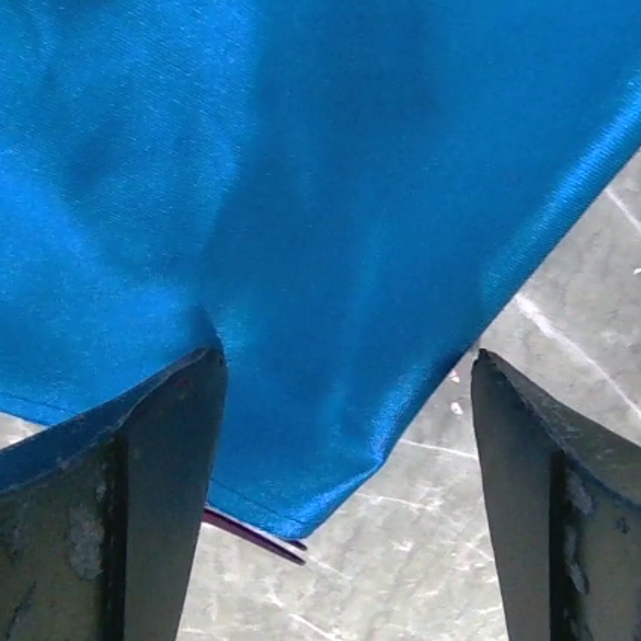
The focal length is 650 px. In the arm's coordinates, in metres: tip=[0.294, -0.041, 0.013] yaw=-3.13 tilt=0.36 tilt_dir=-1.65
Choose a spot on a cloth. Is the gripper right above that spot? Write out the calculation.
Cloth: pixel (127, 139)
Spot straight below the gripper: (345, 352)
Offset right in the image ≈ -0.041 m
Offset up in the image ≈ 0.051 m
Image right, in the arm's axes = (cos(yaw), sin(yaw)) = (cos(-3.13), sin(-3.13)) = (-1.000, -0.012)
Image up, in the arm's axes = (-sin(yaw), cos(yaw)) = (0.012, -1.000)
Move = offset right * image right + offset up * image up = -0.041 * (-1.000, -0.012) + 0.051 * (0.012, -1.000) = (0.042, -0.051) m
Target = tip + move = (0.294, -0.041) + (0.042, -0.051) = (0.336, -0.092) m
Distance to move = sqrt(0.042^2 + (-0.051)^2) = 0.066 m
Lined up (within 0.02 m)? 0.066 >= 0.02, so no
